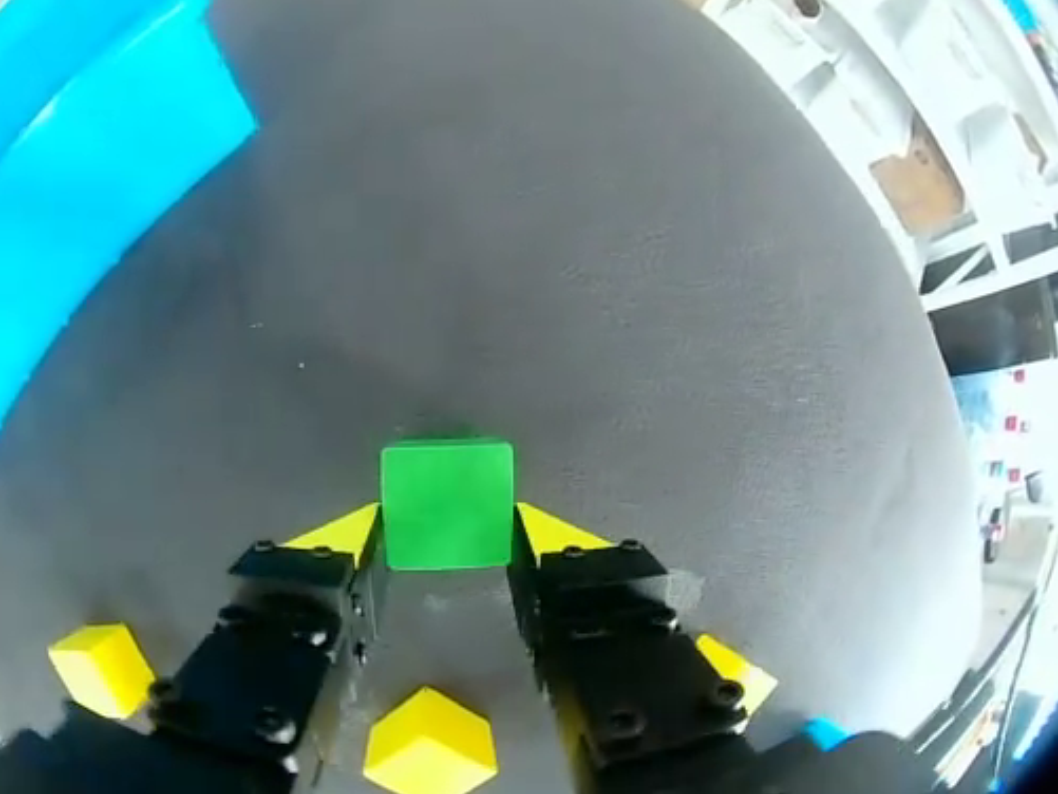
The green cube measures 3.0cm across.
The green cube has a depth from the camera of 9.3cm.
